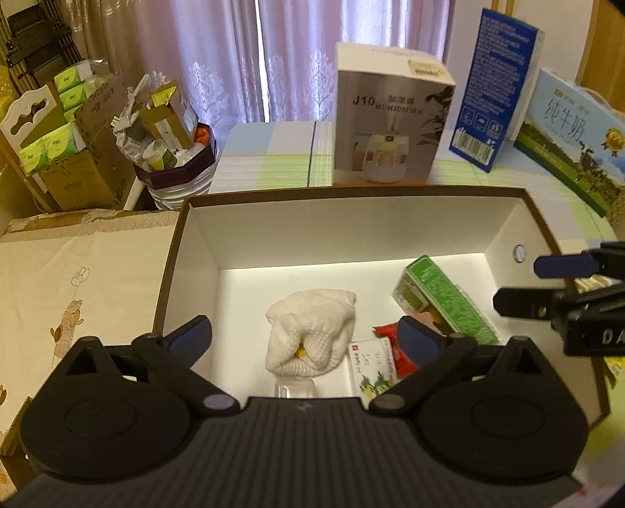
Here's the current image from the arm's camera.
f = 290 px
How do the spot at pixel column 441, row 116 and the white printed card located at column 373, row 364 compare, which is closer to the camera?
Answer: the white printed card located at column 373, row 364
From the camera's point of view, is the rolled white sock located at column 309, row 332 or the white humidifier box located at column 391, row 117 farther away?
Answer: the white humidifier box
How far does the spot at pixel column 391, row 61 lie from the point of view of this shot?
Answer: ~26.4 cm
